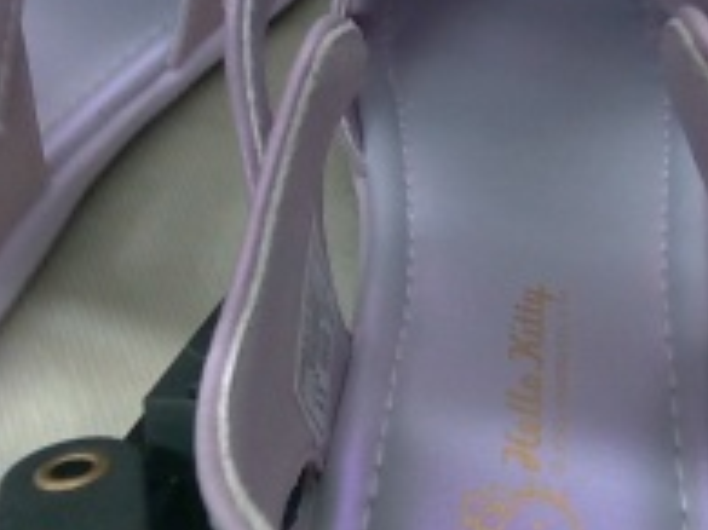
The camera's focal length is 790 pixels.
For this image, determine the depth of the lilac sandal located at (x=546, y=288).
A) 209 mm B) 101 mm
B
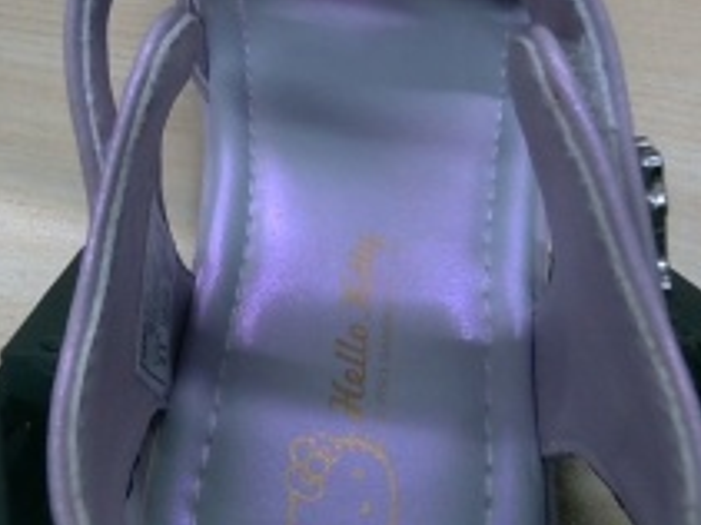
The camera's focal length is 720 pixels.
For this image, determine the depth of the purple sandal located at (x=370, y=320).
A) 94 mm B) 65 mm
A
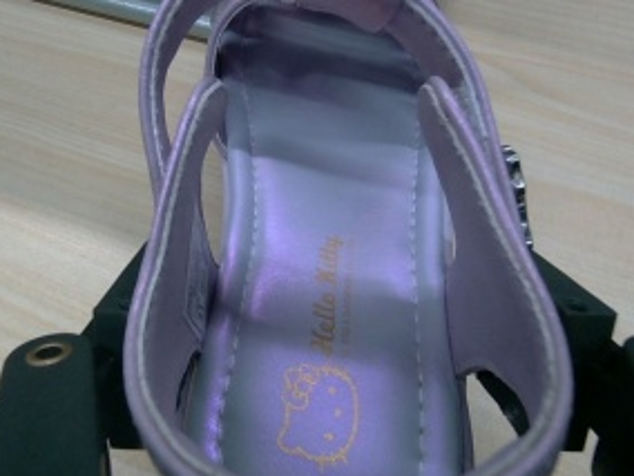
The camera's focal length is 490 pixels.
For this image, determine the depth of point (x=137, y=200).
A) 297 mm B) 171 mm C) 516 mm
B
